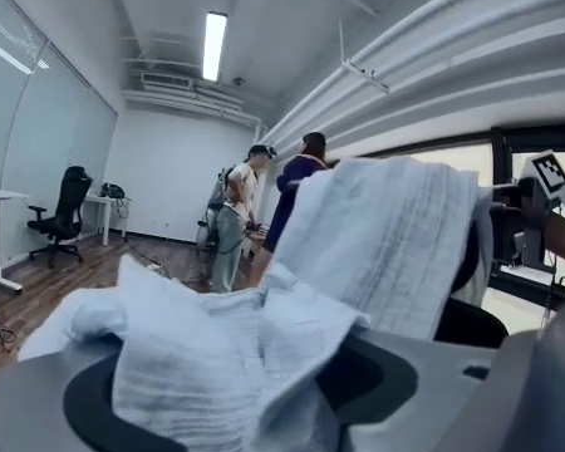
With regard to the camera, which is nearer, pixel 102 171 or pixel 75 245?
pixel 75 245

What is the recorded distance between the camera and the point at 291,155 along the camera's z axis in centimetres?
310.1

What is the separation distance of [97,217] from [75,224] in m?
1.547

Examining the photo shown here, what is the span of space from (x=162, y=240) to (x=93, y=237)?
52.44 inches

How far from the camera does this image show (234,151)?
3745 mm

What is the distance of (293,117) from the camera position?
1.907 m

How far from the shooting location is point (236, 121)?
349.1cm

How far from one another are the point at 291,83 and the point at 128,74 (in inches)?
121.67

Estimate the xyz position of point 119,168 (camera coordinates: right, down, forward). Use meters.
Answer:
(-3.031, -1.145, 2.734)

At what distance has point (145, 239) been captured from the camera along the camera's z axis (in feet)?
10.259

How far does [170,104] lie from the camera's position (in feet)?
9.292

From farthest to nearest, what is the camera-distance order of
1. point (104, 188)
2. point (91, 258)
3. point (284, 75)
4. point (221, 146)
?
point (221, 146)
point (284, 75)
point (104, 188)
point (91, 258)

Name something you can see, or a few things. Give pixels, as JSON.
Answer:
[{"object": "cloth", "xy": [225, 381]}]

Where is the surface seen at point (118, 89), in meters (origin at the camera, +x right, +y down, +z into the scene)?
(-2.779, -2.527, 2.190)

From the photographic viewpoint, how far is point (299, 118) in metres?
2.139

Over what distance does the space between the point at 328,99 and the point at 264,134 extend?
2.333 m

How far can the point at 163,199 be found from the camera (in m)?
3.242

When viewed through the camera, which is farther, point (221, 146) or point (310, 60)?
point (221, 146)
